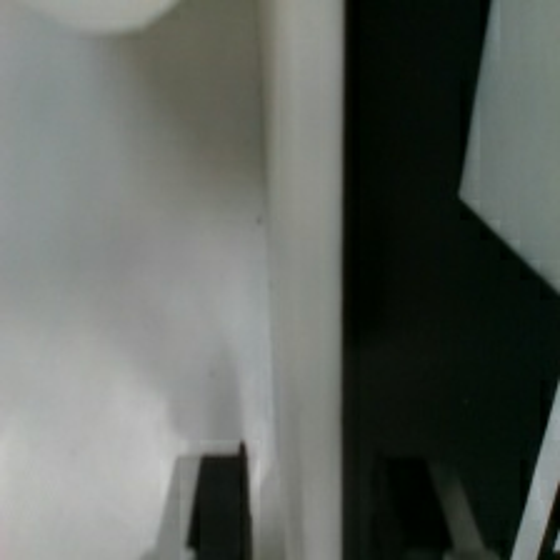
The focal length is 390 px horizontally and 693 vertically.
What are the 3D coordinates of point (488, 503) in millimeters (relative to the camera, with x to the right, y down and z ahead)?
(62, 39, 120)

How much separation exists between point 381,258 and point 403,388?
0.076 ft

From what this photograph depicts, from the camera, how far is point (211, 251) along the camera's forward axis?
0.083 m

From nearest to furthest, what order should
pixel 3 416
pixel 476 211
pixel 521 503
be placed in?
1. pixel 3 416
2. pixel 476 211
3. pixel 521 503

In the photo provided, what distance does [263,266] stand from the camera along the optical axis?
86mm

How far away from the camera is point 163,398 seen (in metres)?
0.088

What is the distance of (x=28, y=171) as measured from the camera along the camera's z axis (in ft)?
0.236

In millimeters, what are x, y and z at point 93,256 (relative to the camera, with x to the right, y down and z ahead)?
(-37, -2, 78)

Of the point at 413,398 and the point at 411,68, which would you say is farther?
the point at 413,398

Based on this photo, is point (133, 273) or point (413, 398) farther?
point (413, 398)

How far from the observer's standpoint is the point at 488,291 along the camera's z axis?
0.332ft

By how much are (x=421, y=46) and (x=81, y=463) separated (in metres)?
0.085

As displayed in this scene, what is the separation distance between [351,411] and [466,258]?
1.39 inches

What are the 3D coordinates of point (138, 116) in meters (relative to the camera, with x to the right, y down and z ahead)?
(-0.027, -0.017, 0.074)

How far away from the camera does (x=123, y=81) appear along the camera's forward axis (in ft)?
0.235

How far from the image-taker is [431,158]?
89mm

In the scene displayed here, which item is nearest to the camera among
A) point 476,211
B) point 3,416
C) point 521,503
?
point 3,416

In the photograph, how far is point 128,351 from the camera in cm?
8.4

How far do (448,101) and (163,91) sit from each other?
6.0cm

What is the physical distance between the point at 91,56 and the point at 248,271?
37mm

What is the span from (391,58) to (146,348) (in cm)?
6.2

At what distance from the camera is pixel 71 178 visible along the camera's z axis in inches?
2.90
